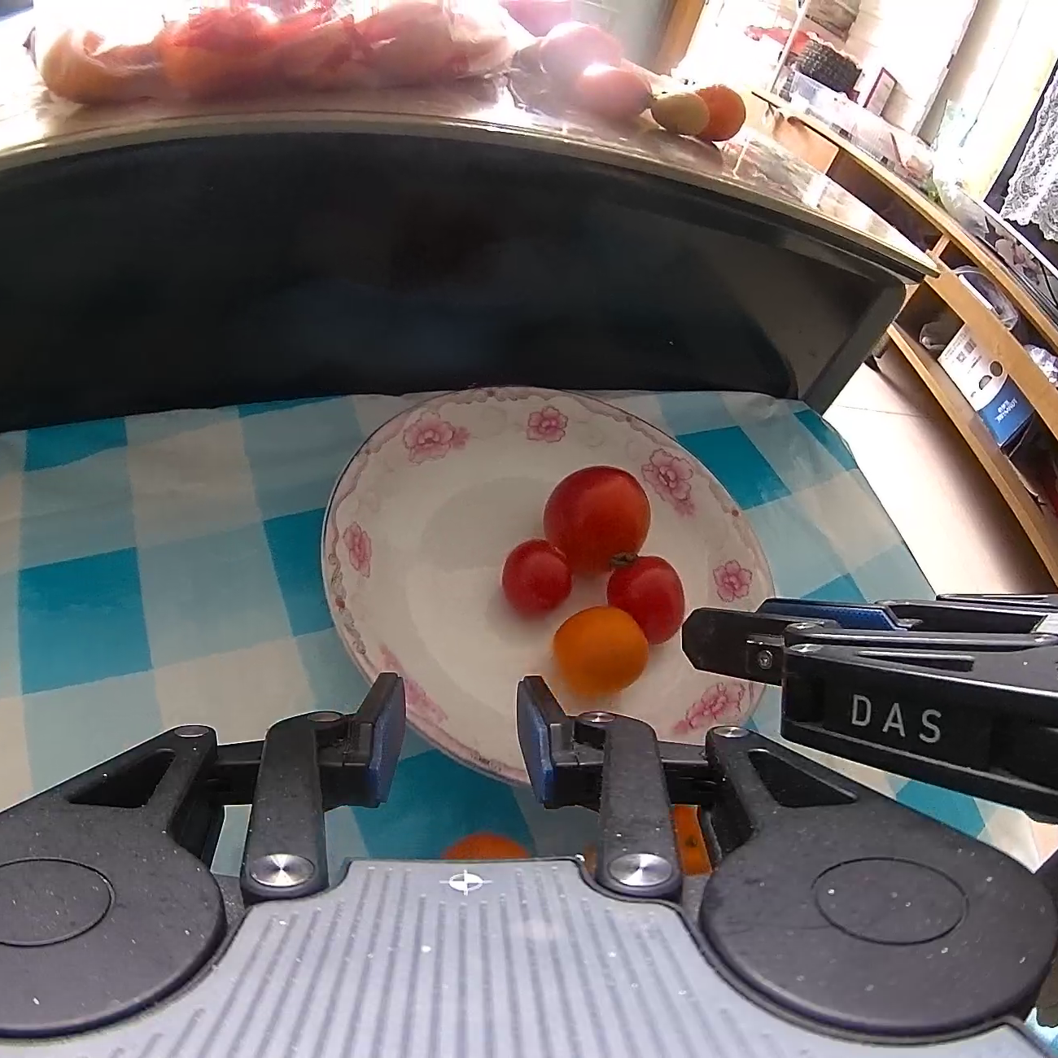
Depth reading at the cloth (cm)? Return JSON.
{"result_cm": 20.4}
Quick check: width of the small orange fruit (cm)? Return JSON.
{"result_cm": 3.3}
What distance is the white floral plate from the camera at (cm)? Return JSON.
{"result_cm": 21.4}
